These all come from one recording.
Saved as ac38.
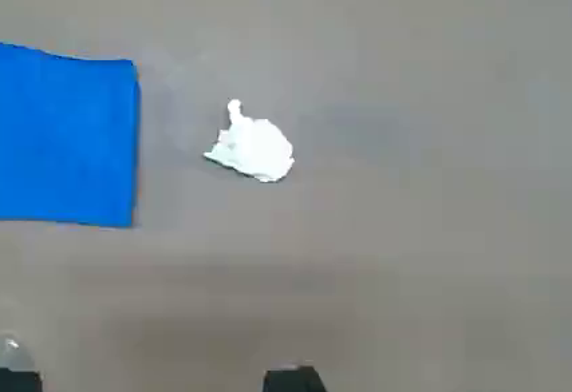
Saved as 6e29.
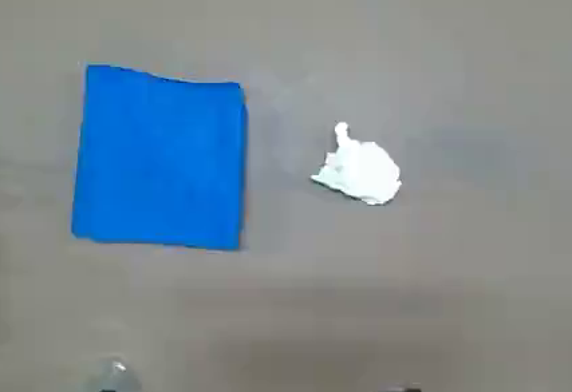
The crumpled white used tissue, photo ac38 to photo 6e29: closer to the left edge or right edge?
right edge
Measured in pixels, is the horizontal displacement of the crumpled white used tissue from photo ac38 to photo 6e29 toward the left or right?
right
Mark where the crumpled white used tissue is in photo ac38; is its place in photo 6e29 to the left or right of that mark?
right
